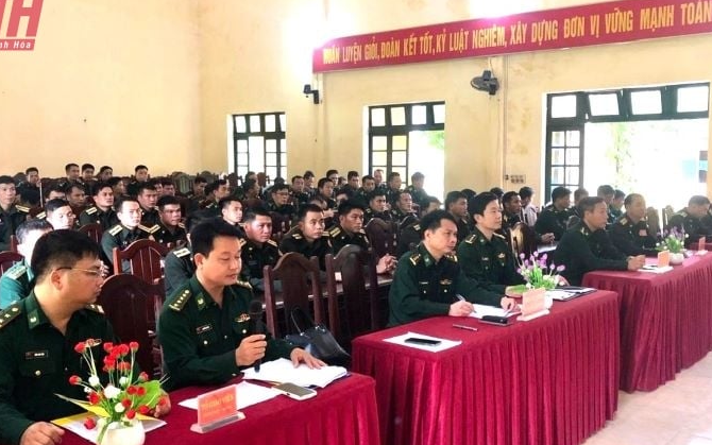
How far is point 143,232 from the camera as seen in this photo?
4.96m

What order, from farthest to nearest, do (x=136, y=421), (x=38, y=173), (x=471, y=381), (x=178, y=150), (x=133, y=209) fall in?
(x=178, y=150) → (x=38, y=173) → (x=133, y=209) → (x=471, y=381) → (x=136, y=421)

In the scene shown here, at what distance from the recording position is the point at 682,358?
14.6 ft

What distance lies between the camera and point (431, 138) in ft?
33.5

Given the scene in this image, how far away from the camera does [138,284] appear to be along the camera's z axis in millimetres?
2592

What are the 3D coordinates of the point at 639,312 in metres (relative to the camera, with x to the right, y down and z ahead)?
(1.63, 0.52, 3.98)

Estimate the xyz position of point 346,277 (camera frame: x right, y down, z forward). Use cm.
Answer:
(-4, 27, 338)

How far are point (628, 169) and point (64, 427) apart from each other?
861 cm

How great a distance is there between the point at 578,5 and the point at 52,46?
784cm

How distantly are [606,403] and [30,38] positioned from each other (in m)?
10.1

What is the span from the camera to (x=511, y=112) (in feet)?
30.0

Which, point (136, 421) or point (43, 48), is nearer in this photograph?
point (136, 421)

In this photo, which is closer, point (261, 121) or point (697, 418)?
point (697, 418)

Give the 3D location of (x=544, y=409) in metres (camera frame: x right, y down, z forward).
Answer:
(0.79, 0.79, 2.90)

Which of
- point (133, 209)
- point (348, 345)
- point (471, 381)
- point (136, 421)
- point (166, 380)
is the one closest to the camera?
point (136, 421)

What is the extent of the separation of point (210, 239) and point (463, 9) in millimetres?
7972

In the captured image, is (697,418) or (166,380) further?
(697,418)

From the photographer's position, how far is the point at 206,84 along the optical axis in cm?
1287

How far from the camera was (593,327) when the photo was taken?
3267mm

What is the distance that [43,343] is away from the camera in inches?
71.4

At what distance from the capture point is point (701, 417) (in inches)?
146

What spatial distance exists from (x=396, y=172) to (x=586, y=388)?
7372 mm

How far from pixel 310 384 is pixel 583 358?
1681 mm
